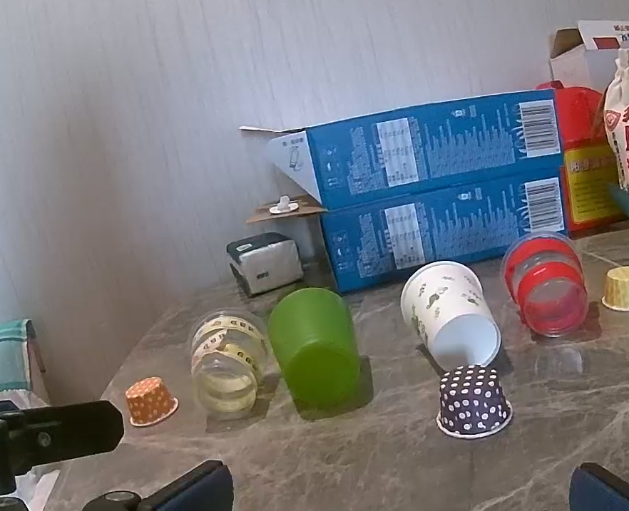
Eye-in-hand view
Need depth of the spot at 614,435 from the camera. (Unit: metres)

Around 0.251 m.

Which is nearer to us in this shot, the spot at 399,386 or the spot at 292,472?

The spot at 292,472, it seems.

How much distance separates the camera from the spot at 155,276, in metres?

Somewhere near 0.882 m.

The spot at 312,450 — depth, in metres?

That's 0.332 m.

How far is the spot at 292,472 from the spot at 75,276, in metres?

Somewhere around 0.699 m.

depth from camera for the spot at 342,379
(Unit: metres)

0.376 m, roughly.

